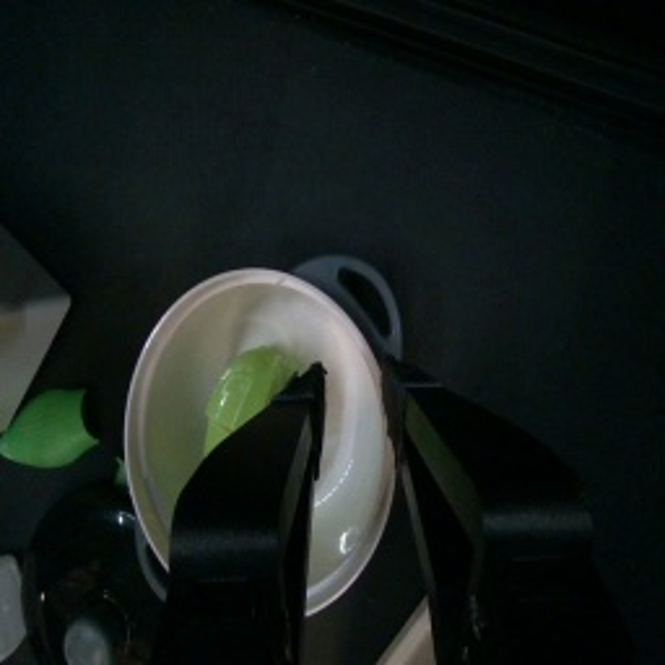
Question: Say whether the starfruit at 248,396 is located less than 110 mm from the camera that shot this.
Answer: no

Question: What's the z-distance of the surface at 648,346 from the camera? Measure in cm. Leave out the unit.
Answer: 19.5

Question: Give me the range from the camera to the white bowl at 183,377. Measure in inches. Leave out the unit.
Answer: 7.1

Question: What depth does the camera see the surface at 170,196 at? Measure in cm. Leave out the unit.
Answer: 20.8

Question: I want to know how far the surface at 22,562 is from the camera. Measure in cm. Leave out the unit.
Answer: 23.3

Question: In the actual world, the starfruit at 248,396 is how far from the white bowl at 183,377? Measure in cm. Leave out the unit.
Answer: 3.0

